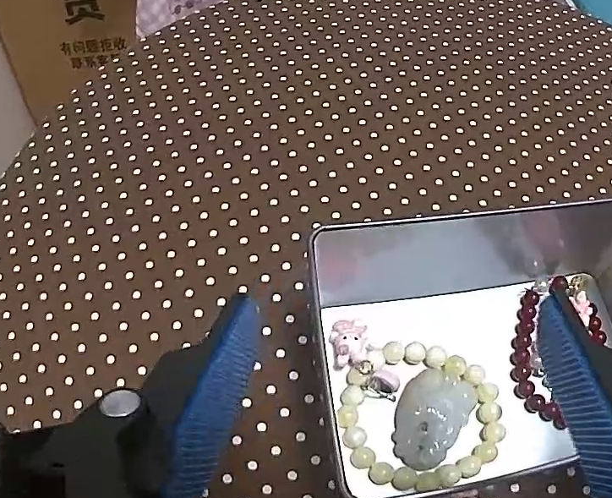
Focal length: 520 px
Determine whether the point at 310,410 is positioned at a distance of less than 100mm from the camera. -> No
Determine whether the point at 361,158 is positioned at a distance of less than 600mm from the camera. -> Yes
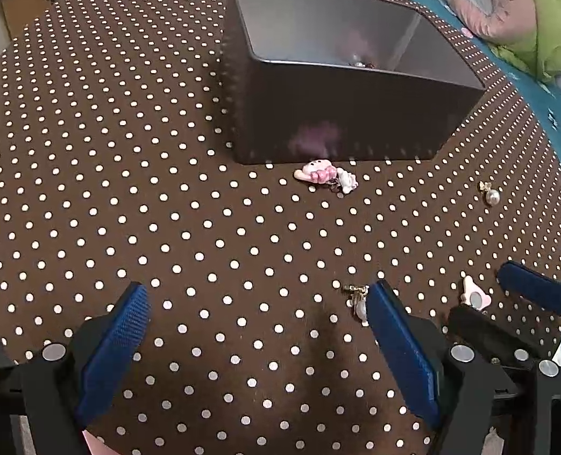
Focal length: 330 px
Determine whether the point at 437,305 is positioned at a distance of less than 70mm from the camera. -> No
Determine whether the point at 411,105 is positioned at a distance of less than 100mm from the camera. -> No
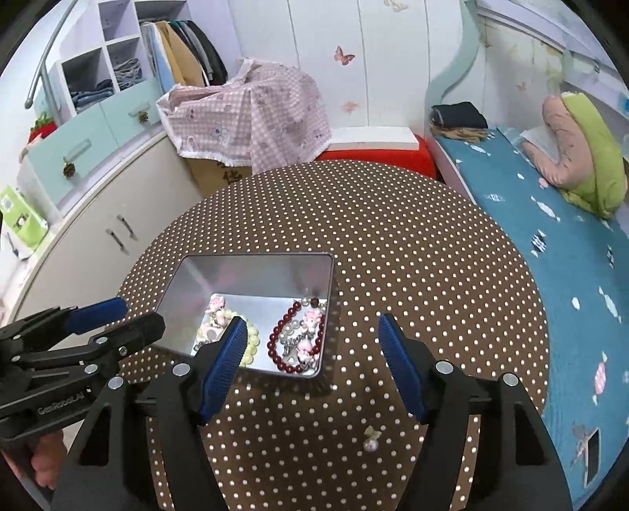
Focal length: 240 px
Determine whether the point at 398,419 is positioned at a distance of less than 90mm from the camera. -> No
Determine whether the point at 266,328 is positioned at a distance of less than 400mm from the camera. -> Yes
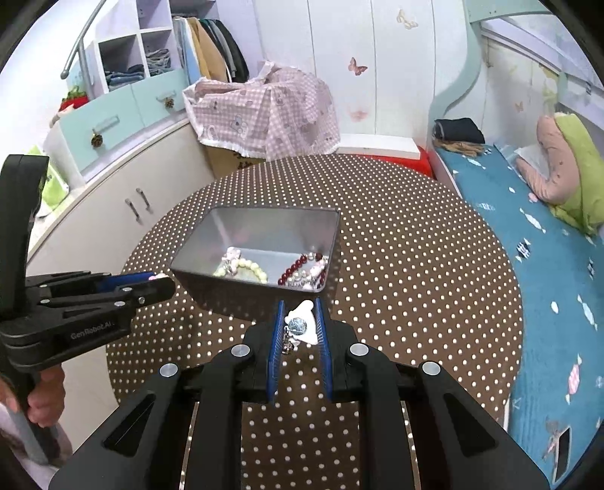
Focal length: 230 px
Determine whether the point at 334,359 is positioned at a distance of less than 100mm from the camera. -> Yes
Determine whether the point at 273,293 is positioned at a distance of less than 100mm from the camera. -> No
